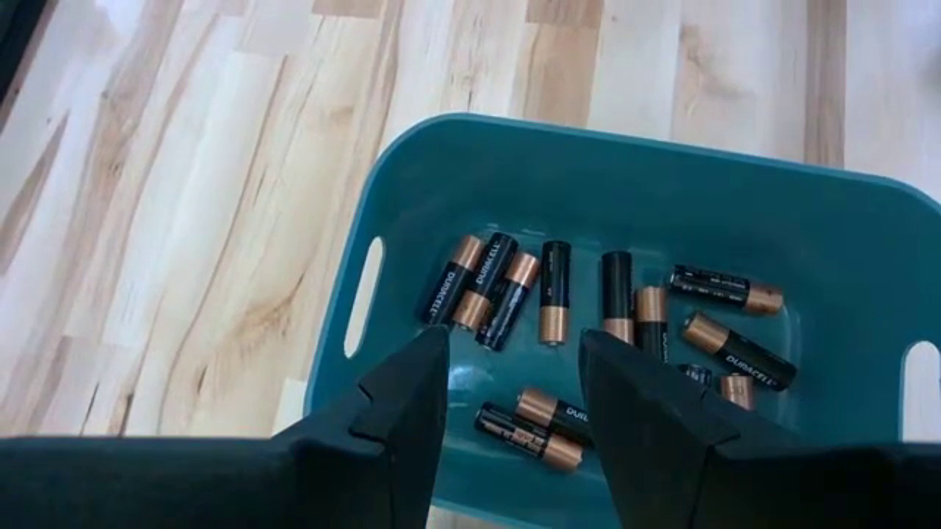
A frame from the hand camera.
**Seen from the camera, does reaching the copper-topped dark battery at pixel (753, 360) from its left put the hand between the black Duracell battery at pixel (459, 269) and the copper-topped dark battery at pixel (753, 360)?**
yes

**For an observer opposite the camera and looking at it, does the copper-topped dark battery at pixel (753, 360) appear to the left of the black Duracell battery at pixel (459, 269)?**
yes

